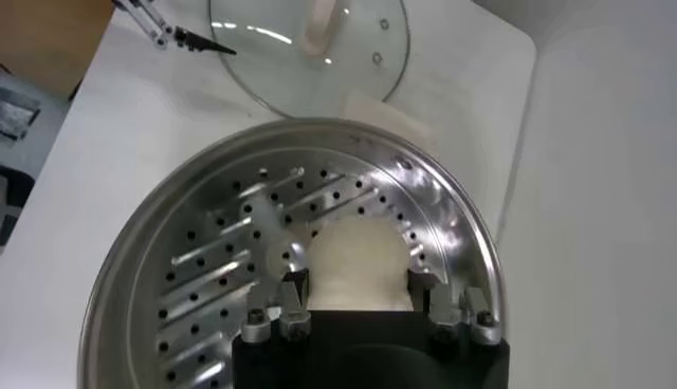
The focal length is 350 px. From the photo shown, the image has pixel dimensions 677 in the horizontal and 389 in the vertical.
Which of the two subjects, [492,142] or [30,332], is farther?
[492,142]

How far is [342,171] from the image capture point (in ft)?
1.067

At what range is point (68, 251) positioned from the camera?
0.383 meters

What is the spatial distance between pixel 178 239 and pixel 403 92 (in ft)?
1.256

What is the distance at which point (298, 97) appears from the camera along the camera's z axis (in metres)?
0.473

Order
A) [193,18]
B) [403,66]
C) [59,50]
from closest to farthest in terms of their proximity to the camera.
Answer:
[193,18], [403,66], [59,50]

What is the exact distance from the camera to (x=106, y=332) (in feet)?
0.688

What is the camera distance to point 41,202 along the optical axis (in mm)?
381

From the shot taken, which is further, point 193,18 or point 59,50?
point 59,50

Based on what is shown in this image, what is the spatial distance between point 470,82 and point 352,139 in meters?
0.370

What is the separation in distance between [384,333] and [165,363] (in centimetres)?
20.3

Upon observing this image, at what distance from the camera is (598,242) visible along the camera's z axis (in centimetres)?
40.6

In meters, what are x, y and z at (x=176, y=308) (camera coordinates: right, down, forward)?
(-0.130, 0.085, 0.272)

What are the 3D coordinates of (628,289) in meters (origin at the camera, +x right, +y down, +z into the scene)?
(0.297, 0.094, 0.361)

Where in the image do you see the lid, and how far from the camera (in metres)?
(308, 48), 0.458 metres

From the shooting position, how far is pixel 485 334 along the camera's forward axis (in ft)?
0.479

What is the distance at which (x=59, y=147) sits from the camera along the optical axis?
1.285 ft

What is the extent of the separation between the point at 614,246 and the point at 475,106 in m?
0.281

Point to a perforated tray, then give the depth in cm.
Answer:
(227, 275), 28.6 cm
